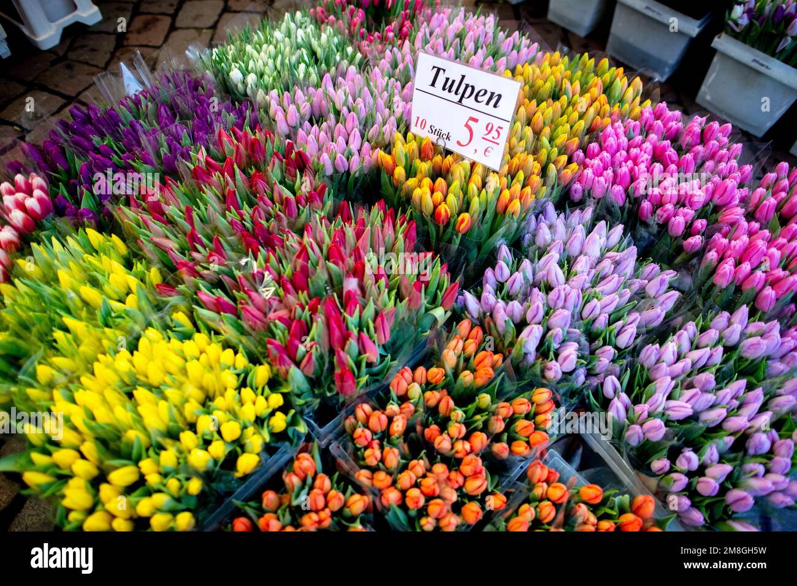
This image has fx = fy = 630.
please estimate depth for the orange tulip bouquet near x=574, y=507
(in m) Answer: about 0.850m
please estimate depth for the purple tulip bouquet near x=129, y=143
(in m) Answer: about 1.221m
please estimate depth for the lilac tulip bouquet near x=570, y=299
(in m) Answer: about 0.964m
